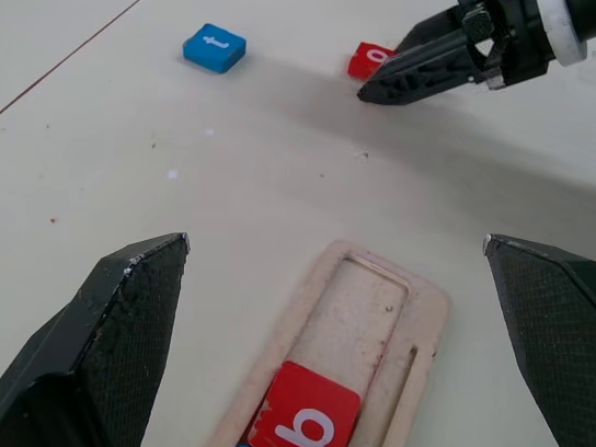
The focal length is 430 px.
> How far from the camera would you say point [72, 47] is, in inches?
Depth: 9.4 inches.
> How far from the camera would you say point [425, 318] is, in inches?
Depth: 7.0 inches.
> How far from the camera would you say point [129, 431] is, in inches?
Depth: 2.8 inches.
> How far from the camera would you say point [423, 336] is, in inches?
Depth: 6.8 inches.
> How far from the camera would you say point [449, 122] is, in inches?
Depth: 10.2 inches.
